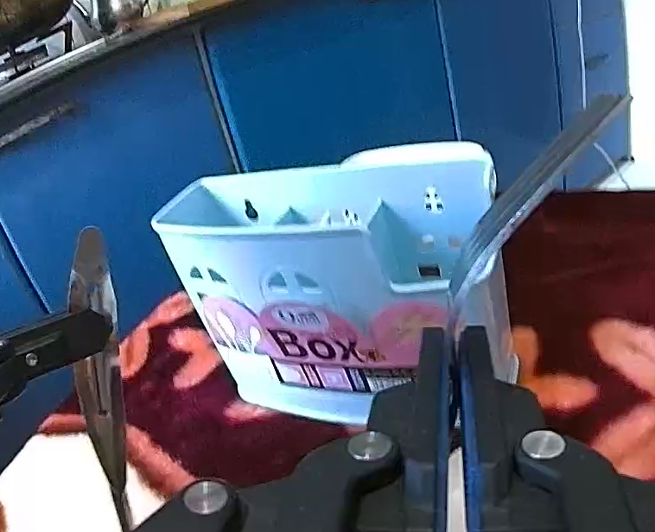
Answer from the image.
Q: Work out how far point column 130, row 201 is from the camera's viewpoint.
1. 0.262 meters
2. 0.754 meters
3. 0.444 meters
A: 2
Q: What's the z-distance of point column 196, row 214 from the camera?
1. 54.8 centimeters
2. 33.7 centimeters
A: 2
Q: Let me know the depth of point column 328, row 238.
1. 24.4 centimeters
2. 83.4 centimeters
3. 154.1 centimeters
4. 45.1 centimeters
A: 1
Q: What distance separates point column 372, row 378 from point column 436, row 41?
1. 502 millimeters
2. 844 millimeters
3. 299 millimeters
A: 2
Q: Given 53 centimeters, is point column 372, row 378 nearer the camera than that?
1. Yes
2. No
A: 1
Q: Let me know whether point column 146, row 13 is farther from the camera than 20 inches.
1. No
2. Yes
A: 2
